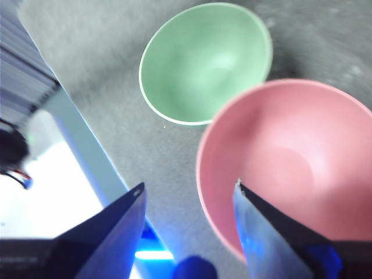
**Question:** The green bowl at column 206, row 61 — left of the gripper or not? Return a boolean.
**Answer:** False

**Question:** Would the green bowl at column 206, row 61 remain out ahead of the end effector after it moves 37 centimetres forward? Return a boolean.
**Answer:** False

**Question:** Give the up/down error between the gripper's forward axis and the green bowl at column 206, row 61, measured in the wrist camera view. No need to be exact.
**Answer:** 4 centimetres up in the wrist view.

